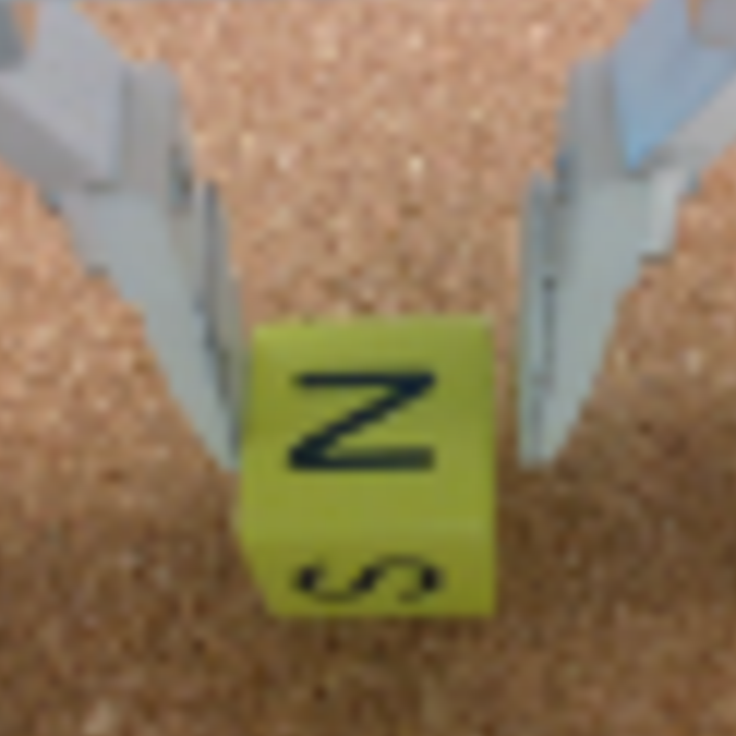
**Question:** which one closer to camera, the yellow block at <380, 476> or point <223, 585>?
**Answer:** yellow block at <380, 476>

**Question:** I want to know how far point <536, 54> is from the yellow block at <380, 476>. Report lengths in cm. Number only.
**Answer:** 12.0

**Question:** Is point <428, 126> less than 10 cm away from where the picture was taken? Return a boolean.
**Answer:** false

